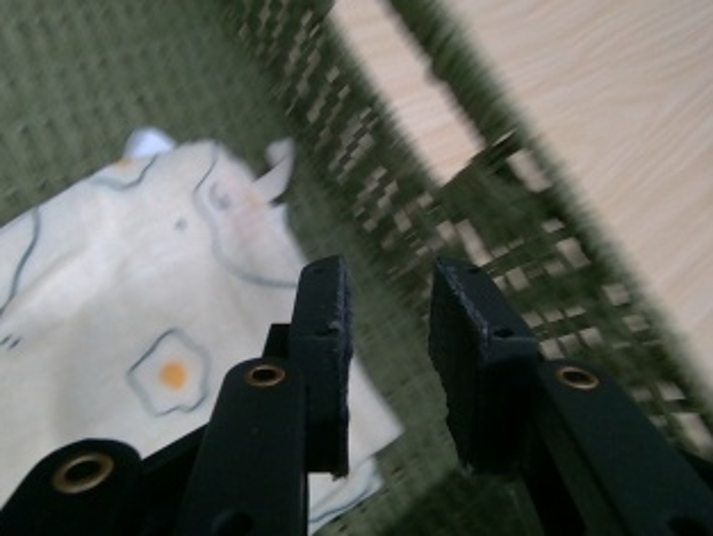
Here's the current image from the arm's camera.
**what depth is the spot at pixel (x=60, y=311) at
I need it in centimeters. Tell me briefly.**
The distance between the lens and the spot at pixel (x=60, y=311) is 16.9 centimeters.

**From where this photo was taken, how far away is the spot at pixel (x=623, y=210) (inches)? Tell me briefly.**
Relative to the camera, the spot at pixel (x=623, y=210) sits at a depth of 12.6 inches.

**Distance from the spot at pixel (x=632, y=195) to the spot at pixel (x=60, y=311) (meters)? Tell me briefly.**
Between the spot at pixel (x=60, y=311) and the spot at pixel (x=632, y=195), the distance is 0.331 meters.

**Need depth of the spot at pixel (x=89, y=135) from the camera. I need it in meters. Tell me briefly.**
Along the camera's viewing axis, the spot at pixel (x=89, y=135) is 0.213 meters out.

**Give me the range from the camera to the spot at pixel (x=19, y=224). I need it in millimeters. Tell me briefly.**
In camera coordinates, the spot at pixel (x=19, y=224) has a depth of 166 millimeters.

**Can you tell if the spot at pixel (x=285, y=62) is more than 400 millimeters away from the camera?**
Nope

